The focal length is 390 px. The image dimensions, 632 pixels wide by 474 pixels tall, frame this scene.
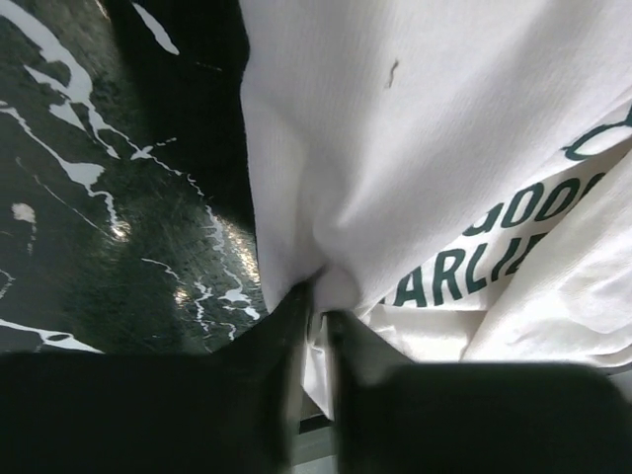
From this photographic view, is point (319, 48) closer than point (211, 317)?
Yes

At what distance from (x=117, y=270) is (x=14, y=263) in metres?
0.026

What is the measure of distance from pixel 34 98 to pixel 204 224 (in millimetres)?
50

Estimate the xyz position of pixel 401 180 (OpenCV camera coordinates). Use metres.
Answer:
(0.024, -0.017, 0.111)

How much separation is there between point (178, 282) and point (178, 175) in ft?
0.156

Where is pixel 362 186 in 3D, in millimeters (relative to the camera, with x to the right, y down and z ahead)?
(13, -15, 107)

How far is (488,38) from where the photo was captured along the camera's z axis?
87 millimetres

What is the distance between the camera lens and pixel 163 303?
0.456 ft

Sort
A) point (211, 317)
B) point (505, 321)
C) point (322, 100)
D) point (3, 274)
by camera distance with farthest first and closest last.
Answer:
point (505, 321), point (211, 317), point (3, 274), point (322, 100)

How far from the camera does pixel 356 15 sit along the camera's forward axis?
7.7cm

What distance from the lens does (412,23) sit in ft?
0.262

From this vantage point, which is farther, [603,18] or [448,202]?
[448,202]

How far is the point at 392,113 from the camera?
0.095 metres

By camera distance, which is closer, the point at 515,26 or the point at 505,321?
the point at 515,26

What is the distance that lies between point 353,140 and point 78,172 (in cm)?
6.6

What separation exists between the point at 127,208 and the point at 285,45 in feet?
0.193

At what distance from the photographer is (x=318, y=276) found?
5.06 inches

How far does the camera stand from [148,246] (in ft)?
0.376

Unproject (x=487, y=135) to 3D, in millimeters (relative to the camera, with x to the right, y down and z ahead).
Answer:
(46, -28, 103)

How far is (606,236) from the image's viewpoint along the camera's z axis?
13.5cm

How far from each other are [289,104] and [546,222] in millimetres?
108

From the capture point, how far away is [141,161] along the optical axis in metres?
0.092

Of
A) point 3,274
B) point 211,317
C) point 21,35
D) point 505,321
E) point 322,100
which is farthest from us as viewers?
point 505,321
